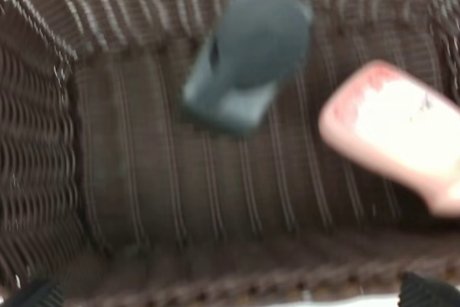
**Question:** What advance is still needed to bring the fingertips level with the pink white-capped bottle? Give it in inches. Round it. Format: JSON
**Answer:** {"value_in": 6}

